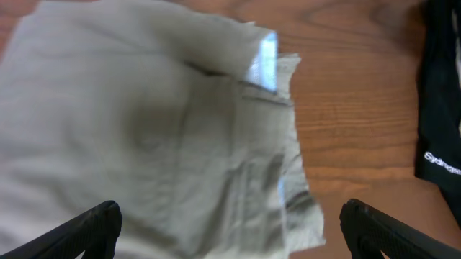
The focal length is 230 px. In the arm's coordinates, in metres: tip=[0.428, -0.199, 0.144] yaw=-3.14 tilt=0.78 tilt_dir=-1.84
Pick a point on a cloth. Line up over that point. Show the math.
Cloth: pixel (141, 128)
Spot straight below the gripper: (191, 204)
Error right in the image ~ -0.057 m
Error up in the image ~ 0.076 m
Image right, in the arm's axes = (cos(yaw), sin(yaw)) = (cos(-3.14), sin(-3.14)) = (-1.000, -0.002)
Image up, in the arm's axes = (-sin(yaw), cos(yaw)) = (0.002, -1.000)
Move = error right * image right + error up * image up = -0.057 * (-1.000, -0.002) + 0.076 * (0.002, -1.000) = (0.057, -0.076) m
Target = tip + move = (0.428, -0.199) + (0.057, -0.076) = (0.485, -0.275) m
Length of the move = sqrt(0.057**2 + (-0.076)**2) = 0.095 m
Lined up to begin with (within 0.02 m)? 0.095 >= 0.02, so no
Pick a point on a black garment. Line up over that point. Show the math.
Black garment: pixel (439, 143)
Spot straight below the gripper: (191, 204)
Error right in the image ~ 0.331 m
Error up in the image ~ 0.082 m
Image right, in the arm's axes = (cos(yaw), sin(yaw)) = (cos(-3.14), sin(-3.14)) = (-1.000, -0.002)
Image up, in the arm's axes = (-sin(yaw), cos(yaw)) = (0.002, -1.000)
Move = error right * image right + error up * image up = 0.331 * (-1.000, -0.002) + 0.082 * (0.002, -1.000) = (-0.331, -0.083) m
Target = tip + move = (0.428, -0.199) + (-0.331, -0.083) = (0.097, -0.282) m
Length of the move = sqrt((-0.331)**2 + (-0.083)**2) = 0.341 m
Lined up to begin with (within 0.02 m)? 0.341 >= 0.02, so no
